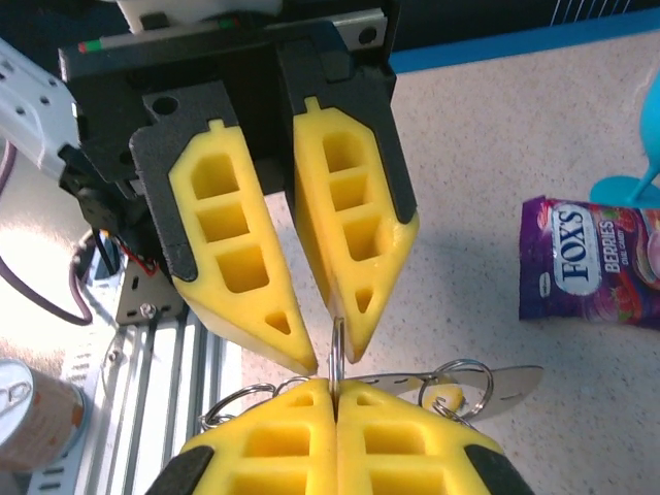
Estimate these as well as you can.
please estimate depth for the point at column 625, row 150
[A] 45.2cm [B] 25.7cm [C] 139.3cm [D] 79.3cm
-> A
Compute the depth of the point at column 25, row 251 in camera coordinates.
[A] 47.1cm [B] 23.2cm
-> A
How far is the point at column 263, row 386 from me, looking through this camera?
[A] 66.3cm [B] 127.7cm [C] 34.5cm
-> C
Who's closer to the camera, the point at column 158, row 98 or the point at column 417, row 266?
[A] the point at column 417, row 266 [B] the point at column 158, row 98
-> B
